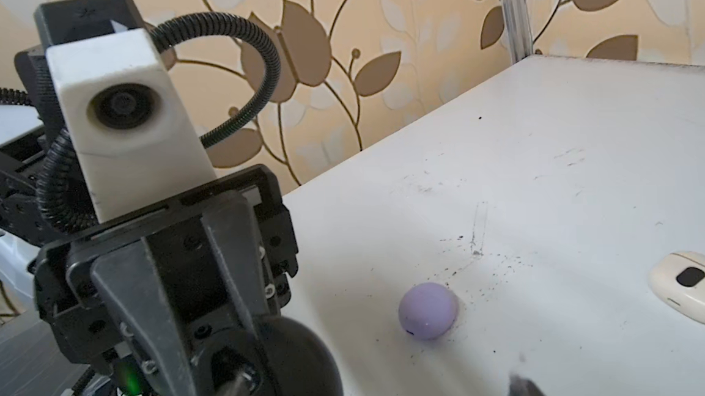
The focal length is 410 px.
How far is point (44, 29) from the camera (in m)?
0.13
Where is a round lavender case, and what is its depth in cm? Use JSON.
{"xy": [427, 312], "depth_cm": 34.2}
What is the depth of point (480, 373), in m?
0.31
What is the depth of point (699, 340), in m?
0.27
